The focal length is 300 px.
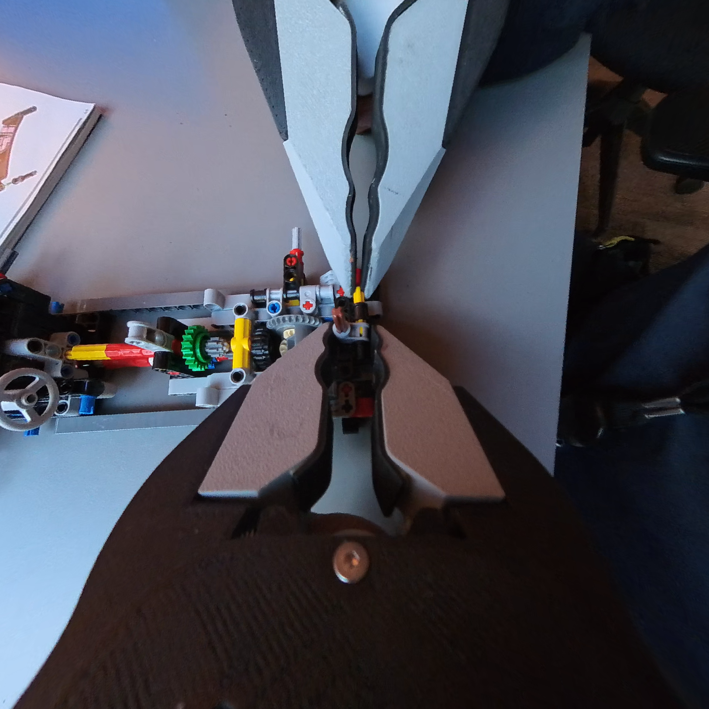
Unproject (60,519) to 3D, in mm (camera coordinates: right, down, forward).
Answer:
(-144, 81, 146)

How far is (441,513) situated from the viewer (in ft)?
0.204

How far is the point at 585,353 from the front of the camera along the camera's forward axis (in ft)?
0.651

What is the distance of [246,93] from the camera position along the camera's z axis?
21.2 cm

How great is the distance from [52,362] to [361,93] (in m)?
0.180

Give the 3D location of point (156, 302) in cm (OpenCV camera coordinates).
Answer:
(-10.6, -2.7, 15.9)

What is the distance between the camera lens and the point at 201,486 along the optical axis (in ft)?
0.214

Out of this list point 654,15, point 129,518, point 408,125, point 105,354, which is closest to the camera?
point 129,518

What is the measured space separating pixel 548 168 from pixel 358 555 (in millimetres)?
240

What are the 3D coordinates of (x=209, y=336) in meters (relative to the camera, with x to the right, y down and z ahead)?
(-0.069, -0.008, 0.141)

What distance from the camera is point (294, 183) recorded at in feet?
0.631

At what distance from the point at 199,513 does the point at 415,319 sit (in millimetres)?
136

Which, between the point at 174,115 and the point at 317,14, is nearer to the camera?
the point at 317,14

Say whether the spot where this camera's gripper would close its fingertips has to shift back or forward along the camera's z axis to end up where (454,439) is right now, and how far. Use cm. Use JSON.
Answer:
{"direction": "back", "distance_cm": 7.6}

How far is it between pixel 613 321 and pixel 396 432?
0.198 metres

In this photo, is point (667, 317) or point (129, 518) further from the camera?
point (667, 317)

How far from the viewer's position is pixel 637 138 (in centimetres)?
107.2

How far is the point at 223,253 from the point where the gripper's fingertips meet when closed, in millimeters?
96

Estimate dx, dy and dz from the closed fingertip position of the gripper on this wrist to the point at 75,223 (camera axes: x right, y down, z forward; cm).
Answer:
(-17.7, -6.8, 3.6)

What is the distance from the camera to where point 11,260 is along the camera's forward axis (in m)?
0.183

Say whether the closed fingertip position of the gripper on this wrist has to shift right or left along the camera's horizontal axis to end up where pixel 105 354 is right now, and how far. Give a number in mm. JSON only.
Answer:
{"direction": "left", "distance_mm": 115}

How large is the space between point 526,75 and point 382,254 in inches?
8.06

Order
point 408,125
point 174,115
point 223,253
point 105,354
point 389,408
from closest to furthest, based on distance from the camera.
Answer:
point 389,408
point 408,125
point 105,354
point 223,253
point 174,115

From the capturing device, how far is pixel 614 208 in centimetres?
103.6

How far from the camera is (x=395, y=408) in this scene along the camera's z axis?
0.085 m

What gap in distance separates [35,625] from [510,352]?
0.262 meters

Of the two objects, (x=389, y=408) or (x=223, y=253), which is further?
(x=223, y=253)
